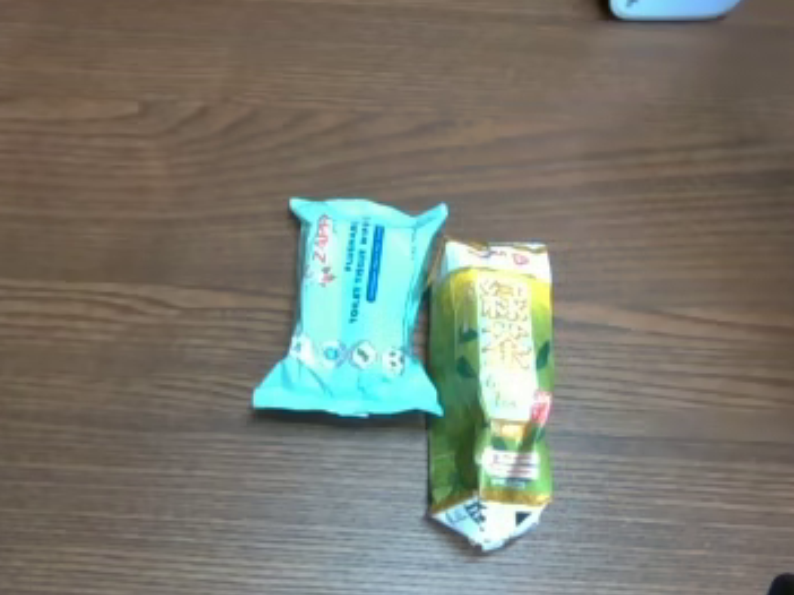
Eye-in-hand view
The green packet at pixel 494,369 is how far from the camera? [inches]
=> 12.6 inches
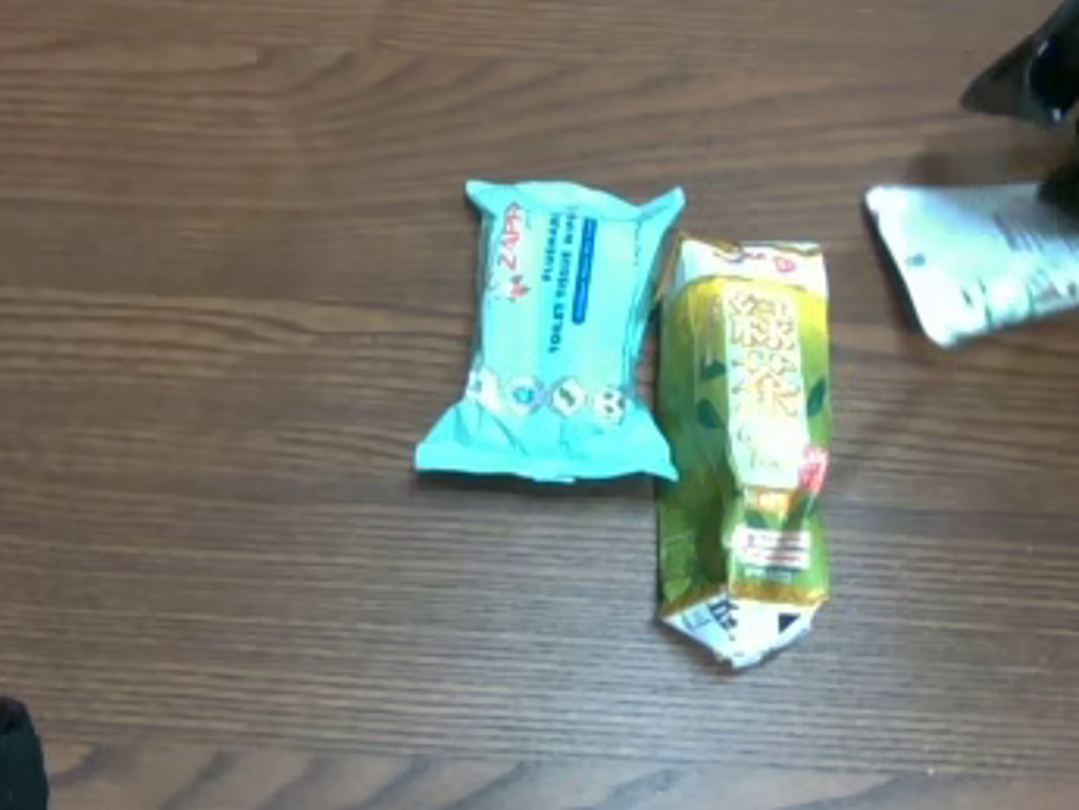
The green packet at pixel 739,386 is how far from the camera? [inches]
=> 12.7 inches
